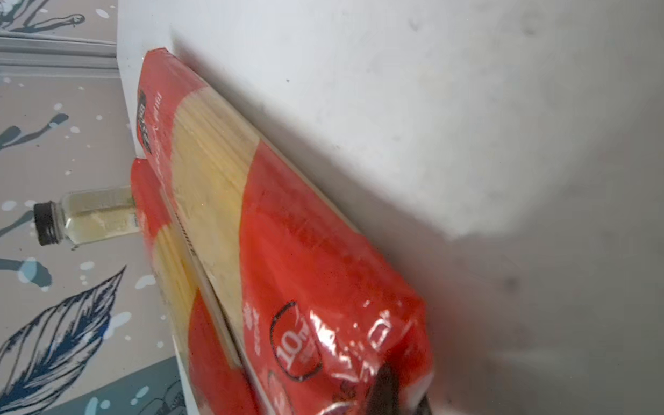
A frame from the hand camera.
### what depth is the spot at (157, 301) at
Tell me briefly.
Maybe 62.9 centimeters.

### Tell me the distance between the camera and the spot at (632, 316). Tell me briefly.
Roughly 5.5 centimeters.

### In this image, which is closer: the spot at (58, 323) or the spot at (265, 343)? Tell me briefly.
The spot at (265, 343).

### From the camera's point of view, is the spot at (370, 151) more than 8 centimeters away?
Yep.

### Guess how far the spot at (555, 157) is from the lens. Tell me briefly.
Its depth is about 6.0 centimeters.

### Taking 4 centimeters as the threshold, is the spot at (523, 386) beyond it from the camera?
Yep.

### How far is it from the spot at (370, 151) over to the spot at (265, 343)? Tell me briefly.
Straight line: 6.6 centimeters.

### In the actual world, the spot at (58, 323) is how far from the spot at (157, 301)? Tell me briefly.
They're about 11.1 centimeters apart.

